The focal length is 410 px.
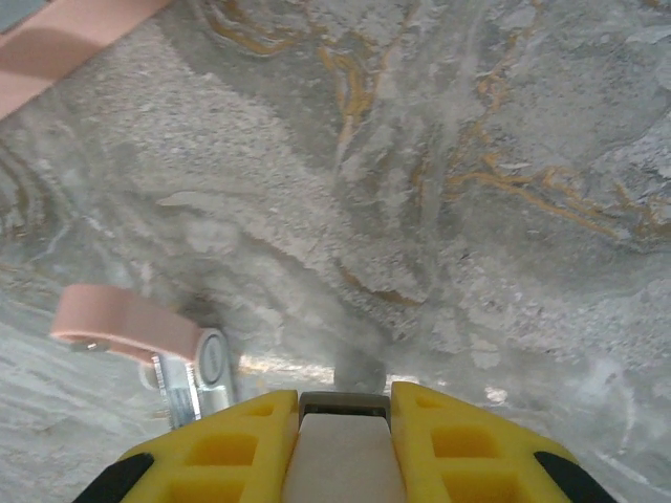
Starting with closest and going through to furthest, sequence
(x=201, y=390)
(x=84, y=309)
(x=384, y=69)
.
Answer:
(x=84, y=309)
(x=384, y=69)
(x=201, y=390)

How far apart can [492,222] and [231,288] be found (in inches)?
4.42

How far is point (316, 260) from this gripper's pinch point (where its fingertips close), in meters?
0.09

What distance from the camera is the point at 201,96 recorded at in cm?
16.3

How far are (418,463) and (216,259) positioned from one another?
136 mm

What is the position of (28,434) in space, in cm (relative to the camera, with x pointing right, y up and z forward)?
(-16.7, -9.9, 21.9)

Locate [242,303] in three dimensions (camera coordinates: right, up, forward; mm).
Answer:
(-42, -23, 181)

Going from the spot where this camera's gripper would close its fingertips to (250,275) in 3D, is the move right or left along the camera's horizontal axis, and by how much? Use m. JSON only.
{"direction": "left", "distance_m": 0.039}

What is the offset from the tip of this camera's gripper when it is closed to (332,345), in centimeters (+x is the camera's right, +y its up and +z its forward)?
(-0.3, -0.5, 8.6)

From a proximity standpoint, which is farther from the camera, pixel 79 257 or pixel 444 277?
pixel 79 257

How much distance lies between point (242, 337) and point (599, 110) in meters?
0.17

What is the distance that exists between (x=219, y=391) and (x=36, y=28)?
0.485ft

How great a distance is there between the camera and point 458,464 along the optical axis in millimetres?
60

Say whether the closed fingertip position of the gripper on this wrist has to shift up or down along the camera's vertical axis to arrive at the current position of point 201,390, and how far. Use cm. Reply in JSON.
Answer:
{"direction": "down", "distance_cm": 2.3}

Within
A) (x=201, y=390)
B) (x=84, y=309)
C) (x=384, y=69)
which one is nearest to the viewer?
(x=84, y=309)

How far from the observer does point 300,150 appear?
0.531 ft

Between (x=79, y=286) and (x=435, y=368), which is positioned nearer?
(x=79, y=286)

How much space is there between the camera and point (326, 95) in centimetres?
15.6

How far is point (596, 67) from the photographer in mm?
140

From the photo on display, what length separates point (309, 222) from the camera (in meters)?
0.17

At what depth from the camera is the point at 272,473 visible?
6.3 centimetres

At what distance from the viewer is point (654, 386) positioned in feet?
0.53

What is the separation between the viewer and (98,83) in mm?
168

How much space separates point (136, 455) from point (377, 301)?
11.8cm

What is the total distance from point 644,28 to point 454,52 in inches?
2.40

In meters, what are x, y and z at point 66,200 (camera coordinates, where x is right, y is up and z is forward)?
(-0.122, 0.023, 0.183)

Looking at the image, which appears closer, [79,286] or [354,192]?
[79,286]
